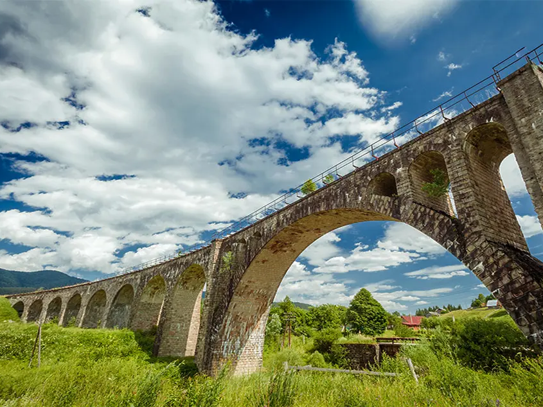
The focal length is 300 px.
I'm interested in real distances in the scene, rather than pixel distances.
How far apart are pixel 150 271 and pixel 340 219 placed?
19688mm

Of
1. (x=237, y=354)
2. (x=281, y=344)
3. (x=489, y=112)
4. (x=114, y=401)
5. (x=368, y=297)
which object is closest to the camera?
(x=114, y=401)

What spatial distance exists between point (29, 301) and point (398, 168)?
50.6 meters

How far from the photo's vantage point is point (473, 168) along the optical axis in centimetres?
1025

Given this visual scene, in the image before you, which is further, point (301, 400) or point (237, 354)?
point (237, 354)

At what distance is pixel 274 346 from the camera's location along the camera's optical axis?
96.1 ft

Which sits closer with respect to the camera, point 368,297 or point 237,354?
point 237,354

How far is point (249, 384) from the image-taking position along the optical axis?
425 inches

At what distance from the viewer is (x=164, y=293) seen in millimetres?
27842

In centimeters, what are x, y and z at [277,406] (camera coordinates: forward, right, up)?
(689, 13, -466)

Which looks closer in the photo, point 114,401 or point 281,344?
point 114,401

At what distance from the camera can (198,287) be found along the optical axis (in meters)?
25.0

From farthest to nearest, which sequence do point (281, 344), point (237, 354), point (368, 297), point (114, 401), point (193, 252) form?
point (368, 297), point (281, 344), point (193, 252), point (237, 354), point (114, 401)

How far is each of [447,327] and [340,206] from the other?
936 cm

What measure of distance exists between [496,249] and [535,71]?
16.7 ft

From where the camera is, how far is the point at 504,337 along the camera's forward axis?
38.2ft

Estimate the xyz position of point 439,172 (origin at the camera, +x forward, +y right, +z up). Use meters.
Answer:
(11.65, 6.30, 1.17)

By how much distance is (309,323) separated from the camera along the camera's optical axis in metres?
46.2

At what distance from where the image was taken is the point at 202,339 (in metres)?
19.2

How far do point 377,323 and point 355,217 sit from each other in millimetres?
33071

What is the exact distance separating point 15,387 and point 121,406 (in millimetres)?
7552

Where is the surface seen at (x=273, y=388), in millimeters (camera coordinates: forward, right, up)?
(7311, 32, -4512)

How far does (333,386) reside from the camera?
9326 millimetres
